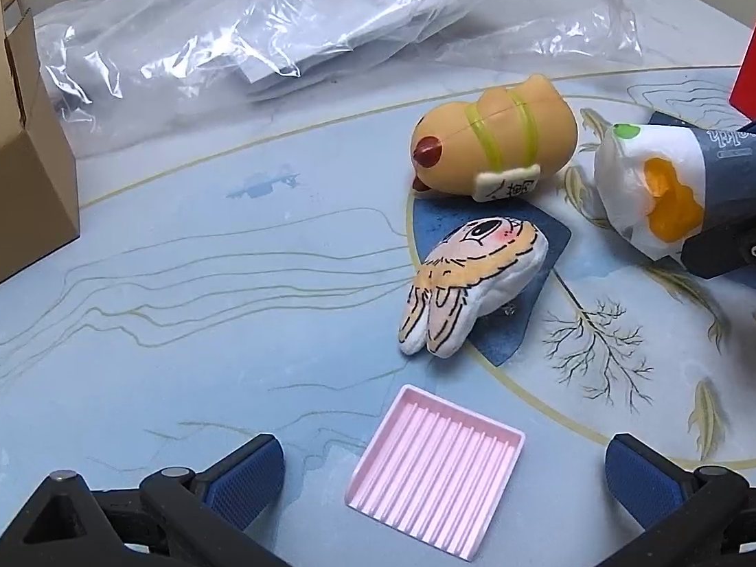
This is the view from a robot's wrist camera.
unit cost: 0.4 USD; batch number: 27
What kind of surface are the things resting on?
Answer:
A light blue patterned tabletop or cloth
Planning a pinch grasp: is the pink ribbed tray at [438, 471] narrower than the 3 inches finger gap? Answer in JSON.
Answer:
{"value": true}
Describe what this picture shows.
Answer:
A robot gripper is over a patterned surface with a pink ribbed tray, a plush bunny-like toy, a tan animal-shaped figure and a white and grey item, with clear plastic and a cardboard box behind.
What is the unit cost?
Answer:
The unit cost is 0.4 USD.
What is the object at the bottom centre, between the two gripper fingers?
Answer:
A pink ribbed tray
